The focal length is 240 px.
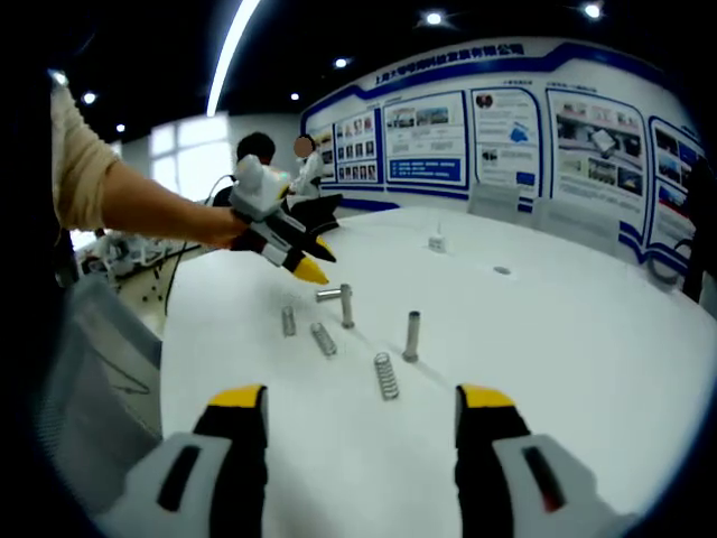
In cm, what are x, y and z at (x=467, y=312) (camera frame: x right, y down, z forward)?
(15.1, 5.0, 31.1)

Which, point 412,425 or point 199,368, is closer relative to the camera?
point 412,425

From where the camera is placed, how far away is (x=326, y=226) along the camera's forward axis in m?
0.780

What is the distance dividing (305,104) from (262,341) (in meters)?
5.196

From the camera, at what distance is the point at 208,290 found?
0.409 m

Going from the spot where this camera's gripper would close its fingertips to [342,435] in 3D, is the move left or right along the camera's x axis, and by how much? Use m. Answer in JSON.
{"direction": "left", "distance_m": 0.020}

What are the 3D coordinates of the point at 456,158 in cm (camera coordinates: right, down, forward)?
(94.5, -118.4, 201.0)

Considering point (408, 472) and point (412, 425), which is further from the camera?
point (412, 425)

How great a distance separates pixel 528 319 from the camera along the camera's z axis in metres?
0.276

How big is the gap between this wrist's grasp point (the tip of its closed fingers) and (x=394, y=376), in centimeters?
10.5

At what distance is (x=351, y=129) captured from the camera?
3053 mm

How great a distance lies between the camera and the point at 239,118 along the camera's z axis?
3359mm

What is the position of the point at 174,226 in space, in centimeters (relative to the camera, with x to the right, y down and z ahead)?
(-24.9, -6.6, 23.4)

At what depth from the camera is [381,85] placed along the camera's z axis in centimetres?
232.5

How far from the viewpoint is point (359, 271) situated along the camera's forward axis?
0.459 meters

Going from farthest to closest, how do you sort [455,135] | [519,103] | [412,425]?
1. [455,135]
2. [519,103]
3. [412,425]

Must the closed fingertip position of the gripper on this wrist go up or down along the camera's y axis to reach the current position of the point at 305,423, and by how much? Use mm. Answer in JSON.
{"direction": "down", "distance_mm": 63}

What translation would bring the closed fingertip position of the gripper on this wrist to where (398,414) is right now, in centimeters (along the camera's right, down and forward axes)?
(2.7, 5.6, 5.2)

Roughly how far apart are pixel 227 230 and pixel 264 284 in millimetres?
167

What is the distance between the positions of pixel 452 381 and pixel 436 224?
69.3 cm

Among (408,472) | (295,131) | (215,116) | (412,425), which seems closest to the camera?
(408,472)

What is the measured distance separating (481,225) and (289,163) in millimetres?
4616

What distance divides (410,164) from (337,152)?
1552 millimetres

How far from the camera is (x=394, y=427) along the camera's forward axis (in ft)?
0.541

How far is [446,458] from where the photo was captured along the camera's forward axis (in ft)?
0.429

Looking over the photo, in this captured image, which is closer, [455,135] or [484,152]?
[484,152]

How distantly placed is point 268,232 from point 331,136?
13.036ft
